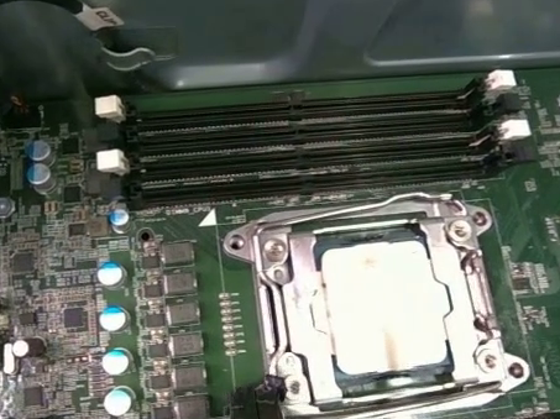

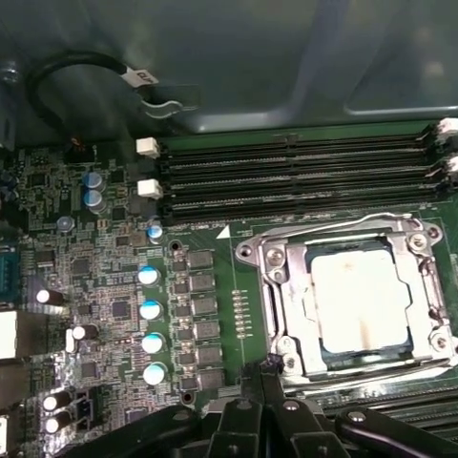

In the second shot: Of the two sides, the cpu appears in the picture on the right.
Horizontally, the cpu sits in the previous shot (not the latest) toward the right.
